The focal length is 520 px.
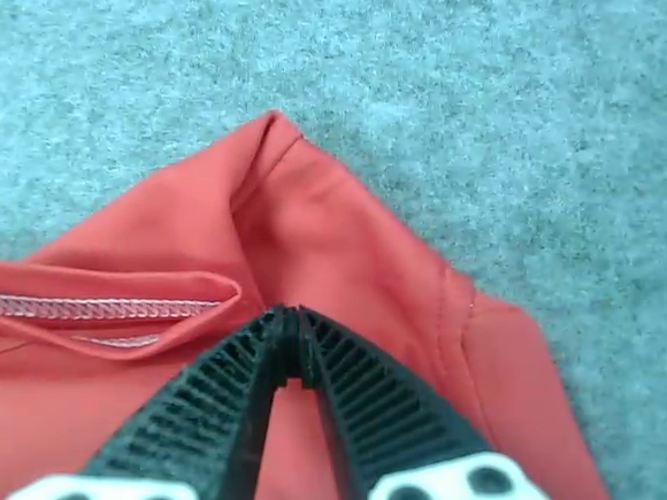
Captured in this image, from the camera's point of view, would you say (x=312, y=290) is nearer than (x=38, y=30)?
Yes

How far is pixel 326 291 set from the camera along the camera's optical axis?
0.141 m

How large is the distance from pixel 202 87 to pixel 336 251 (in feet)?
0.227

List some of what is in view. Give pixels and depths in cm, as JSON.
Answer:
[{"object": "collar", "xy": [100, 308], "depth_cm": 14.1}]

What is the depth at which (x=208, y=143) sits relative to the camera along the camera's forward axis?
0.159 meters

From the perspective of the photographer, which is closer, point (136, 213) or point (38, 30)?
point (136, 213)

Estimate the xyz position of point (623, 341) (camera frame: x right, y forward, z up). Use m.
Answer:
(0.075, 0.136, -0.024)

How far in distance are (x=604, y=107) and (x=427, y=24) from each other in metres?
0.056

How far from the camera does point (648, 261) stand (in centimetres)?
13.8

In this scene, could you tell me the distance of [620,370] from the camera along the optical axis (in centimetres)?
13.5

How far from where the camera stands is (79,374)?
0.144 meters

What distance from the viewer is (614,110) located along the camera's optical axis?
0.145 meters

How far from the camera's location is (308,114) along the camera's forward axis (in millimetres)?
157

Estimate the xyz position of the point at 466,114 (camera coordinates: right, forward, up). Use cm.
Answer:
(3.8, 15.1, 3.9)

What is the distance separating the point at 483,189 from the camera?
0.481ft

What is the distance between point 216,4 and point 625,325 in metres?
0.153

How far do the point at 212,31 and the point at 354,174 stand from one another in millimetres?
67
